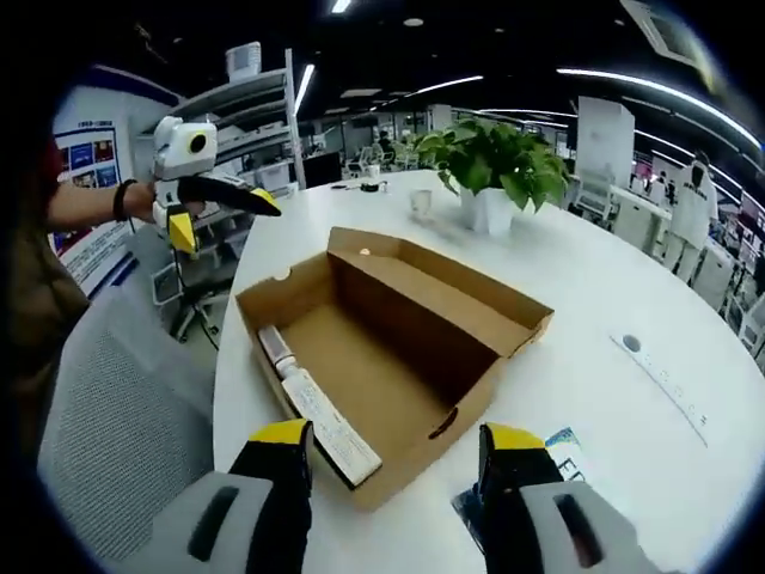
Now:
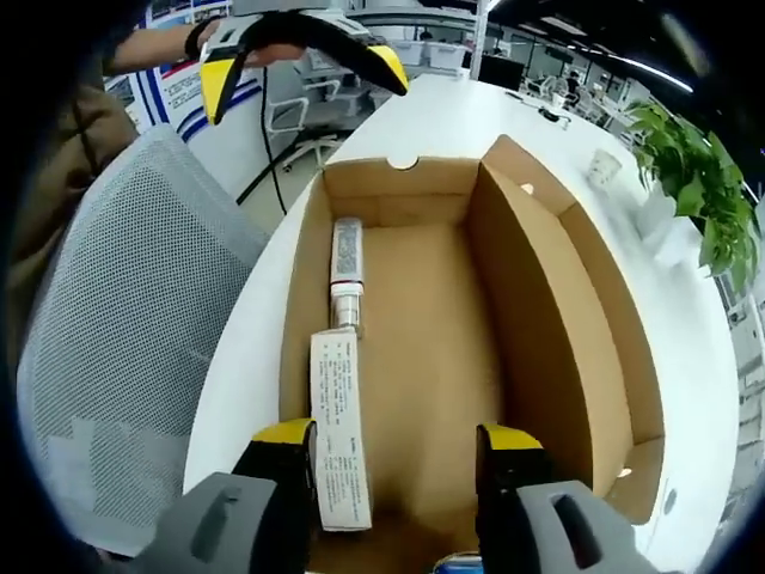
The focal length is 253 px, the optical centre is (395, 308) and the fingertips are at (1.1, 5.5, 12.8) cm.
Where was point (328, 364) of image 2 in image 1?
[297, 388]
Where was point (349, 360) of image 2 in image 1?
[309, 381]
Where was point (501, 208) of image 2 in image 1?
[351, 270]
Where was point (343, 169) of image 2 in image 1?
[249, 294]
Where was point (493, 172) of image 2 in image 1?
[338, 254]
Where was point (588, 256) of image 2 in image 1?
[427, 266]
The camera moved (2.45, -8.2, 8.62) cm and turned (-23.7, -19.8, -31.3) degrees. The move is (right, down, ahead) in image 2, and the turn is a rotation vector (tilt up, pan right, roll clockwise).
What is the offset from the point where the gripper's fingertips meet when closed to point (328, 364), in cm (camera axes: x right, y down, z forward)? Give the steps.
Match in image 1: (297, 388)
Lens distortion: small
With the camera's turn undone = (297, 388) rotated by (23.7, 19.8, 31.3) degrees = (389, 248)
Parallax in y = 248 - 364 = -116 px
Pixels from centre = 248 - 308 = -60 px
Depth = (focal length × move down - pixels from centre × move ahead) / parallax = (253 × (-8.2) - (-60) × 8.62) / (-116) = (-2074.6 - (-517.2)) / (-116) = -1557.4 / (-116) = 13.4 cm
Right of the camera ≈ -3.7 cm
Down from the camera ≈ 3.1 cm
Offset = (right, down, depth) - fingertips = (-3.7, 3.1, 13.4) - (1.1, 5.5, 12.8) = (-4.8, -2.4, 0.6) cm
Between the fingers? no
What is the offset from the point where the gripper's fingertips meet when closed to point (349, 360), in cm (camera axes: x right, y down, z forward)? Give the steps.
Match in image 1: (309, 381)
Lens distortion: small
With the camera's turn undone = (309, 381) rotated by (23.7, 19.8, 31.3) degrees = (401, 248)
Parallax in y = 248 - 360 = -112 px
Pixels from centre = 248 - 308 = -60 px
Depth = (focal length × move down - pixels from centre × move ahead) / parallax = (253 × (-8.2) - (-60) × 8.62) / (-112) = (-2074.6 - (-517.2)) / (-112) = -1557.4 / (-112) = 13.9 cm
Right of the camera = (x - centre x) × depth / focal length = (349 - 395) × 13.9 / 253 = -2.5 cm
Down from the camera = (y - centre y) × depth / focal length = (360 - 308) × 13.9 / 253 = 2.9 cm
Offset = (right, down, depth) - fingertips = (-2.5, 2.9, 13.9) - (1.1, 5.5, 12.8) = (-3.6, -2.6, 1.1) cm
Between the fingers? no
